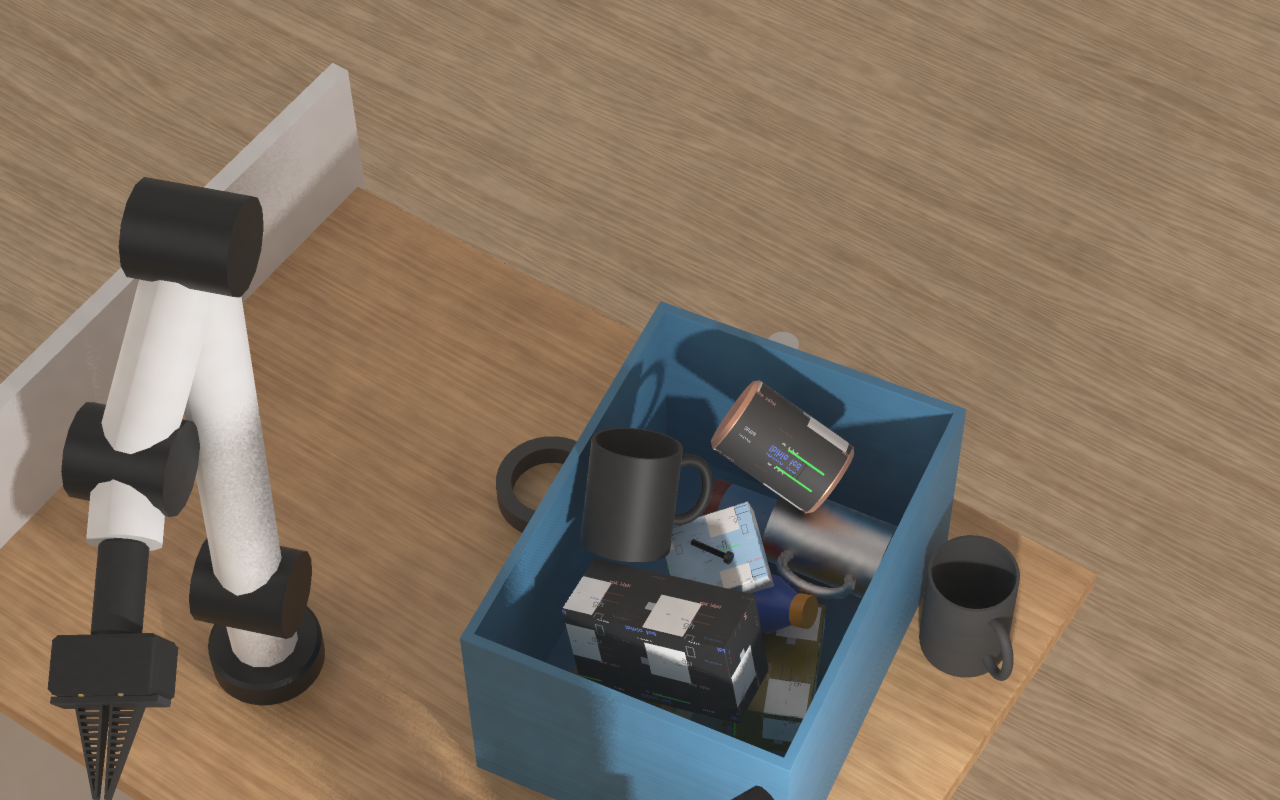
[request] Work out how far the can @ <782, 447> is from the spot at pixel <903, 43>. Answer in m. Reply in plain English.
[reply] Estimated: 1.99 metres.
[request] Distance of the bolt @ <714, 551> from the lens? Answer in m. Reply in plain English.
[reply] About 2.28 metres from the camera.
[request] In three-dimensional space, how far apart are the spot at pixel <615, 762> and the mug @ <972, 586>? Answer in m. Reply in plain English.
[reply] Best guess: 0.41 metres.
